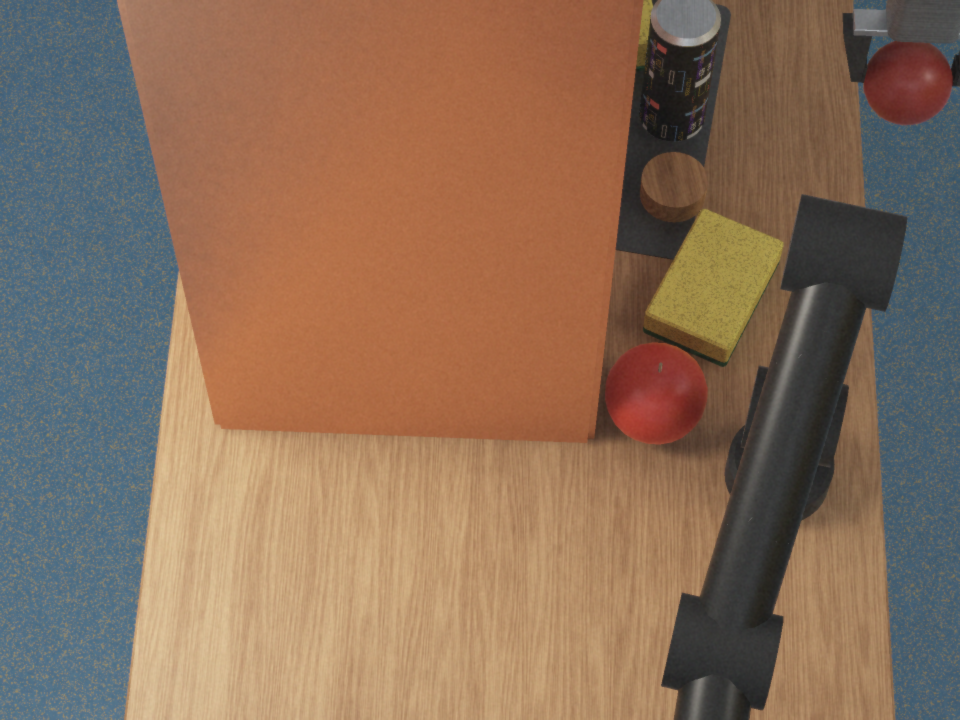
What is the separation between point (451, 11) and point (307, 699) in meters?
0.56

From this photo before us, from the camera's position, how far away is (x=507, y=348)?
1.47 m

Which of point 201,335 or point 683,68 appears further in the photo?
point 683,68

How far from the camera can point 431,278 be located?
4.564 ft

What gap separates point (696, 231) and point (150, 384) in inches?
36.31

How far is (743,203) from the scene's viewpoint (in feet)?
5.56

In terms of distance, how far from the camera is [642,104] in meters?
1.71

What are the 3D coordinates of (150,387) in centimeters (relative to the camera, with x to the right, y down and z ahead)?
(-36.7, 3.1, 238.6)

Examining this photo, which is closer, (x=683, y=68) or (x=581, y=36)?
(x=581, y=36)

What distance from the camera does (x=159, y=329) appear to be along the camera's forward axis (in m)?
2.42

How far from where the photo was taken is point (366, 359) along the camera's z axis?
1491mm

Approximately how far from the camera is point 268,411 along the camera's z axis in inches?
61.69

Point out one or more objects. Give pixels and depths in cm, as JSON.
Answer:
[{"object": "cylinder", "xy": [673, 187], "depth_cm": 167.4}]

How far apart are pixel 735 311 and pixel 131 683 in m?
0.52

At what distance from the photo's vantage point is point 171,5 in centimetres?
115.2

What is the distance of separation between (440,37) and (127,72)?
1493 mm

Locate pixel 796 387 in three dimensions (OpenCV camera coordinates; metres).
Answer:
(0.187, 0.016, 1.266)
